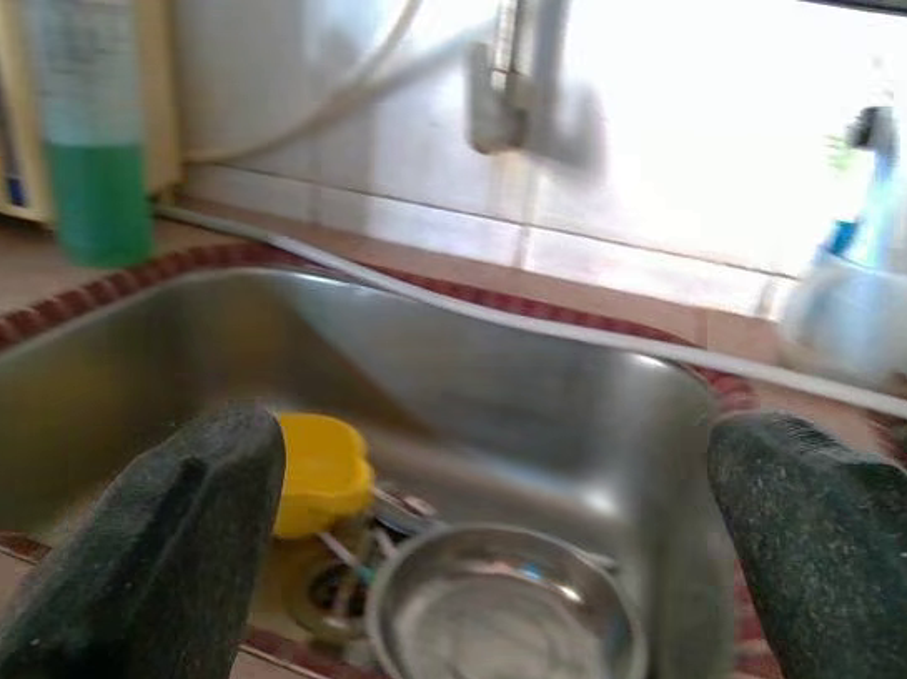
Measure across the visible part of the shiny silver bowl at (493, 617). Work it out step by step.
Real span: about 16.6 cm
Endpoints: (376, 578), (646, 668)
Span in pixels = sqrt((646 - 376)^2 + (668 - 578)^2) = 285 px
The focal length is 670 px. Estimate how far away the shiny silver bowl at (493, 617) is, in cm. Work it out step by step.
Distance = focal length * real span / span in pixels = 670 * 16.6 / 285 = 39.0 cm
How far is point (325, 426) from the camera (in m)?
0.500
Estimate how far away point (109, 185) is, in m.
0.436
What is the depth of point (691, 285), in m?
0.511
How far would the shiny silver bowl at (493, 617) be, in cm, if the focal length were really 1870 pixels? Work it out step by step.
Distance = focal length * real span / span in pixels = 1870 * 16.6 / 285 = 108.9 cm
